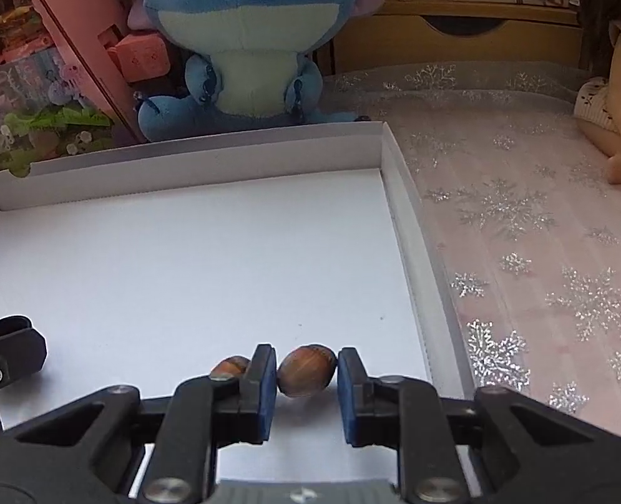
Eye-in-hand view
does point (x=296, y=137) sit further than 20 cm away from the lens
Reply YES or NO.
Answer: YES
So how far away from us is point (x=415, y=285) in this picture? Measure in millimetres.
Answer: 204 mm
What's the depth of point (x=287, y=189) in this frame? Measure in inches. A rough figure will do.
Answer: 11 in
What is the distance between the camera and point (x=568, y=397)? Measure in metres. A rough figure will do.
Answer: 0.16 m
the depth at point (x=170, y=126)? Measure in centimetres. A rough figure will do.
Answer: 29 cm
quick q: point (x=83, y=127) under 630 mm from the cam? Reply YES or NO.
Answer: YES
